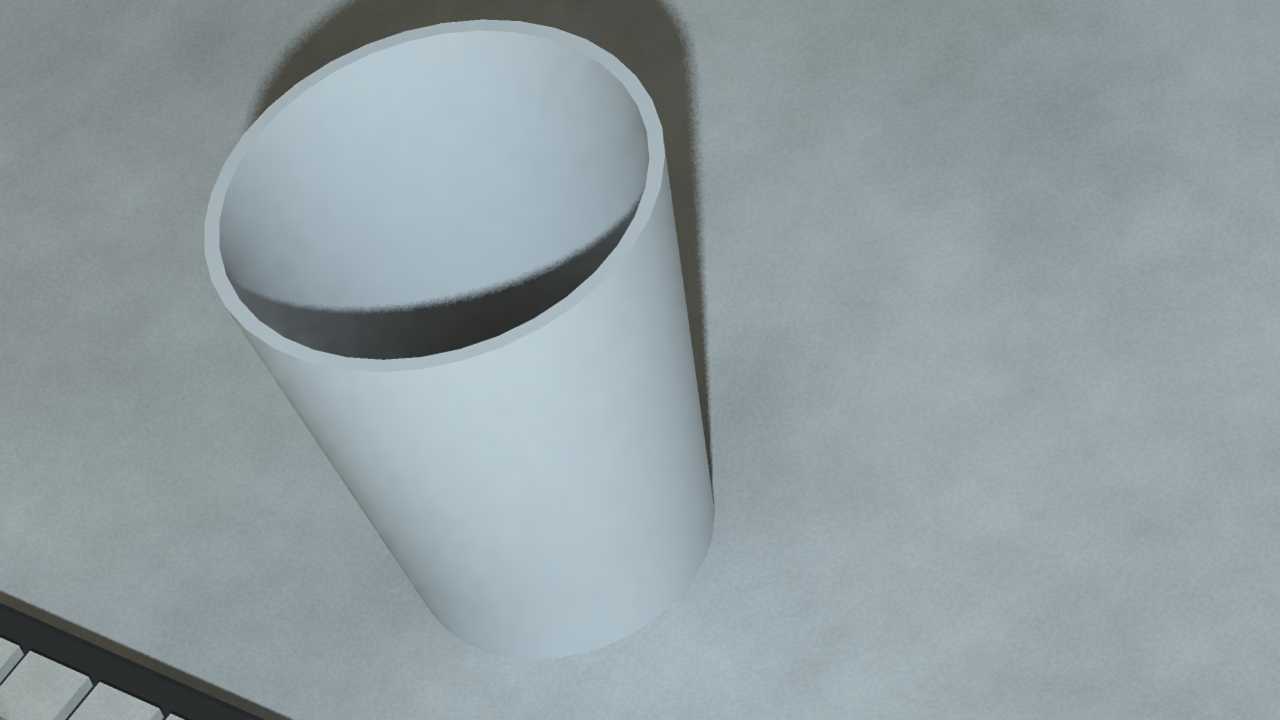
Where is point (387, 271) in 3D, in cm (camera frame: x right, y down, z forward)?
(-5.1, -1.8, 97.2)

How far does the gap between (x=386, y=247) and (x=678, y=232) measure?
0.093 meters

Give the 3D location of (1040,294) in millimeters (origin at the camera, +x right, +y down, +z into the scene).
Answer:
(84, -14, 1005)

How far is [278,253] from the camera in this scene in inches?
37.18

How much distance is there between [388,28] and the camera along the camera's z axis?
1104 millimetres

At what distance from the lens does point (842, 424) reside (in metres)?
0.994

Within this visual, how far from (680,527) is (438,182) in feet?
0.277

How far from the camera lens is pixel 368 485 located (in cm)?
93.1

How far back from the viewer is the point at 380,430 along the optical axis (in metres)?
0.905

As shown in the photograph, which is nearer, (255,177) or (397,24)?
(255,177)

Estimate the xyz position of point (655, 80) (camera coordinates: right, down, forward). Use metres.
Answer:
(0.003, -0.062, 1.073)

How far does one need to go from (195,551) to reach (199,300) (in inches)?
2.84

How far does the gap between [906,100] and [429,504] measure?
0.180m

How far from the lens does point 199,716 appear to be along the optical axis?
0.963 metres

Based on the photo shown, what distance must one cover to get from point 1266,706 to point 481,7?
0.917 feet

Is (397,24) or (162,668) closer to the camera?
(162,668)

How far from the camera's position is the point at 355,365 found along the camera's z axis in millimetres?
889

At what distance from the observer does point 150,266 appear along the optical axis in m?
1.071

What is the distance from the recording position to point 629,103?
0.922m

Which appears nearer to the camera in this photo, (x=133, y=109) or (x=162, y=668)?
(x=162, y=668)

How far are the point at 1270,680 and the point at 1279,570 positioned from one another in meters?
0.027
